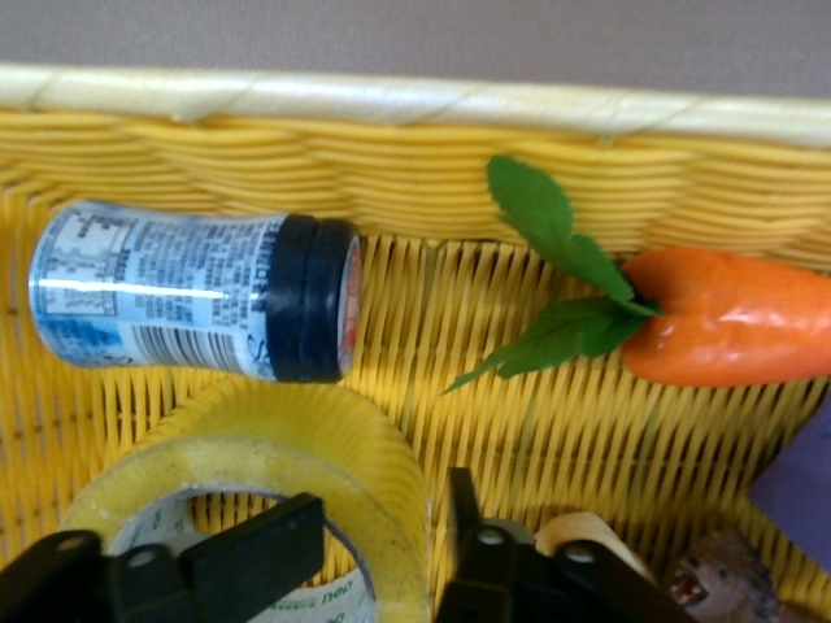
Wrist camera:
> Would you say the claw sits to the right of the orange carrot at column 734, row 318? True or false?
False.
> To get to the yellow basket at column 390, row 97, must the orange carrot at column 734, row 318 move right or left in the picture?
Left.
> To line the gripper up with the small dark can at column 195, row 292 along the image's horizontal axis, should it move left or right?
Left.
> quick one: in the image, would the orange carrot at column 734, row 318 go down or up to get to the yellow basket at column 390, row 97?
Up.
> Relative to where the small dark can at column 195, row 292 is in the frame, is the yellow basket at column 390, row 97 up or down?
Up.
